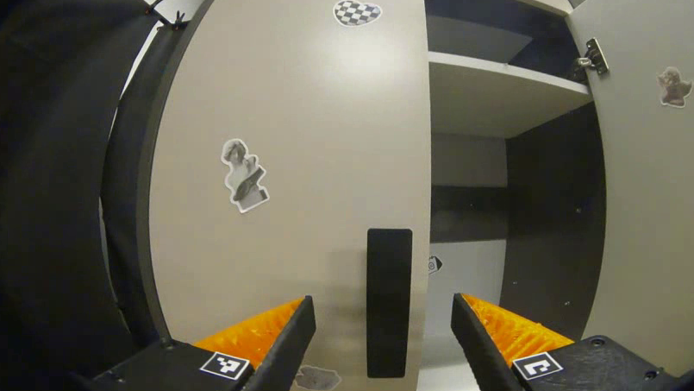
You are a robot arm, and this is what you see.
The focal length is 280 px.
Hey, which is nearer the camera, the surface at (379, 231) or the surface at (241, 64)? The surface at (379, 231)
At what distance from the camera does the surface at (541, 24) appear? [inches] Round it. 11 inches
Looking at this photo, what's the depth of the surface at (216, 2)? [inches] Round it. 9 inches
